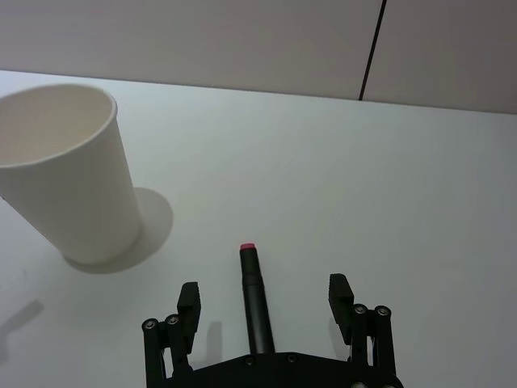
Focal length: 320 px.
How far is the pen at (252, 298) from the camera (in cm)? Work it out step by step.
True span ≈ 1.7 cm
Opposite edges: (244, 300), (265, 297)
Apparent span = √((265 - 244)² + (300 - 297)²) = 21 px
Distance from the camera = focal length · true span / apparent span = 320 · 1.7 / 21 = 25.9 cm
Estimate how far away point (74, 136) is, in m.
0.242
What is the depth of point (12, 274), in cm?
28.6
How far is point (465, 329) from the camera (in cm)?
26.9
